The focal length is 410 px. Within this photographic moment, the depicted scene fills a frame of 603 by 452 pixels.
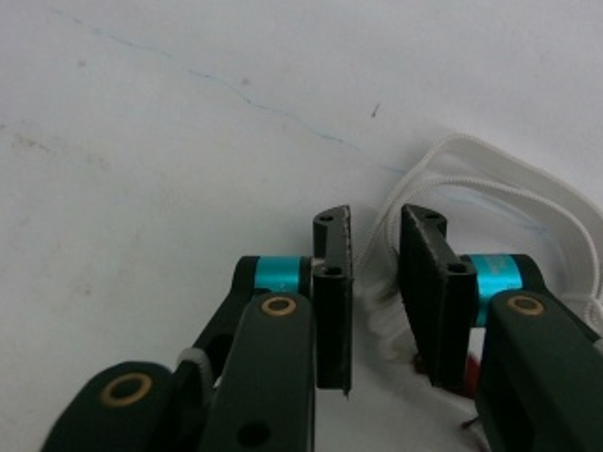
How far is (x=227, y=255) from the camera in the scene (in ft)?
0.377

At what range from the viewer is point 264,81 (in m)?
0.119

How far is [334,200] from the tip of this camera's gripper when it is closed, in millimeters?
16

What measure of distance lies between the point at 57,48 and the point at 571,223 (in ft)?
0.511

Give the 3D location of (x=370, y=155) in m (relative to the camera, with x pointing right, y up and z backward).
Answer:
(0.019, 0.020, -0.113)

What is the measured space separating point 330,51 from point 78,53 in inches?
2.95

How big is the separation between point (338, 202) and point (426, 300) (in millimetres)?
44

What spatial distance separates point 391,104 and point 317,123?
0.85 inches

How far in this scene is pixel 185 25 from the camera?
0.404 feet

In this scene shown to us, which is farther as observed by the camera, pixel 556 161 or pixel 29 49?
pixel 29 49

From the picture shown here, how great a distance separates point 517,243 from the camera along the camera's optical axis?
0.107 metres

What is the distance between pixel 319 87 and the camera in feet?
0.384

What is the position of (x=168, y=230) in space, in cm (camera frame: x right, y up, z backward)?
(-3.7, -0.1, -11.7)

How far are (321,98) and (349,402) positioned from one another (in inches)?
3.30

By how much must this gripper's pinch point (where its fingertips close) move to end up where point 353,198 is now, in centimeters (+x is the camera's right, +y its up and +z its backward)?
(-0.3, 1.4, -0.1)

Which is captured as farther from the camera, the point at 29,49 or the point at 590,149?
the point at 29,49

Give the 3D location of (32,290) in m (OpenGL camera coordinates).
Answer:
(-0.074, -0.018, -0.120)

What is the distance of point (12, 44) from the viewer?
128 millimetres

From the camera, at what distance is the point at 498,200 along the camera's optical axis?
10.8 cm

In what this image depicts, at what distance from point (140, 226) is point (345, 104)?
0.067 metres

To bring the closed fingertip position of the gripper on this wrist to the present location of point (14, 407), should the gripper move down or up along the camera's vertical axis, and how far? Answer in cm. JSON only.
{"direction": "down", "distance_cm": 4.3}

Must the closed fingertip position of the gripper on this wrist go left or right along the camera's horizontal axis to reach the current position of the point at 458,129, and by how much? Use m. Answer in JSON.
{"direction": "right", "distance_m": 0.027}

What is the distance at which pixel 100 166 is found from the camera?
0.398ft

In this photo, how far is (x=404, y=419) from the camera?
106 mm
